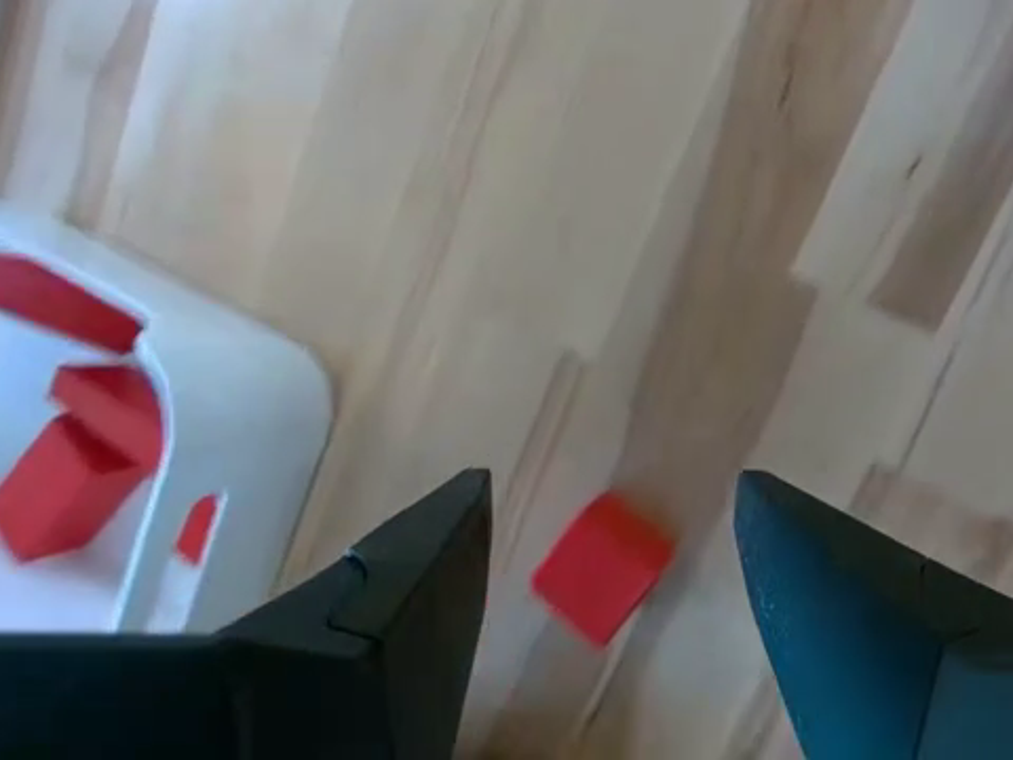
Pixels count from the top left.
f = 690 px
Width-wise, the red block at column 600, row 568 comes in at 1.2 in.
The object referred to as the red block at column 600, row 568 is roughly 1.8 in long.
The red block at column 600, row 568 appears at a camera distance of 7.9 in.
